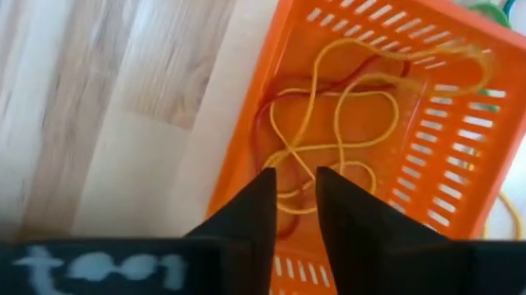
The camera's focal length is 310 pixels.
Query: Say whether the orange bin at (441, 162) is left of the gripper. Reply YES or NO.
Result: NO
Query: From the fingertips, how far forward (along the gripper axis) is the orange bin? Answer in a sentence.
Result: The approach-axis offset between the TCP and the orange bin is 0.043m.
